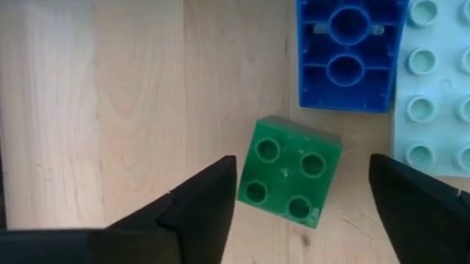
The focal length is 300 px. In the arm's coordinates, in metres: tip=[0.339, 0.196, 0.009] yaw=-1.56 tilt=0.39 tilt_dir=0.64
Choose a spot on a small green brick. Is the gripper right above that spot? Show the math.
Small green brick: at (288, 172)
Going straight down, the gripper lands at: (301, 164)
Gap right in the image ≈ -0.004 m
Gap up in the image ≈ -0.001 m
Image right, in the arm's axes = (cos(yaw), sin(yaw)) = (cos(-1.56), sin(-1.56)) = (0.011, -1.000)
Image up, in the arm's axes = (-sin(yaw), cos(yaw)) = (1.000, 0.011)
Move = gap right × image right + gap up × image up = -0.004 × (0.011, -1.000) + (-0.001) × (1.000, 0.011) = (-0.001, 0.004) m
Target = tip + move = (0.339, 0.196) + (-0.001, 0.004) = (0.338, 0.200) m
Length of the move = √((-0.001)² + 0.004²) = 0.004 m
Lined up (within 0.02 m)? 0.004 < 0.02, so yes
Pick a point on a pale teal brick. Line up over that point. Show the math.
Pale teal brick: at (447, 82)
Going straight down, the gripper lands at: (301, 164)
Gap right in the image ≈ 0.048 m
Gap up in the image ≈ 0.029 m
Image right, in the arm's axes = (cos(yaw), sin(yaw)) = (cos(-1.56), sin(-1.56)) = (0.011, -1.000)
Image up, in the arm's axes = (-sin(yaw), cos(yaw)) = (1.000, 0.011)
Move = gap right × image right + gap up × image up = 0.048 × (0.011, -1.000) + 0.029 × (1.000, 0.011) = (0.030, -0.048) m
Target = tip + move = (0.339, 0.196) + (0.030, -0.048) = (0.369, 0.148) m
Length of the move = √(0.030² + (-0.048)²) = 0.057 m
Lined up already (within 0.02 m)? 0.057 ≥ 0.02, so no
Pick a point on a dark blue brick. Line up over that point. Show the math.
Dark blue brick: at (354, 34)
Going straight down, the gripper lands at: (301, 164)
Gap right in the image ≈ 0.018 m
Gap up in the image ≈ 0.045 m
Image right, in the arm's axes = (cos(yaw), sin(yaw)) = (cos(-1.56), sin(-1.56)) = (0.011, -1.000)
Image up, in the arm's axes = (-sin(yaw), cos(yaw)) = (1.000, 0.011)
Move = gap right × image right + gap up × image up = 0.018 × (0.011, -1.000) + 0.045 × (1.000, 0.011) = (0.045, -0.018) m
Target = tip + move = (0.339, 0.196) + (0.045, -0.018) = (0.384, 0.178) m
Length of the move = √(0.045² + (-0.018)²) = 0.048 m
Lined up already (within 0.02 m)? 0.048 ≥ 0.02, so no
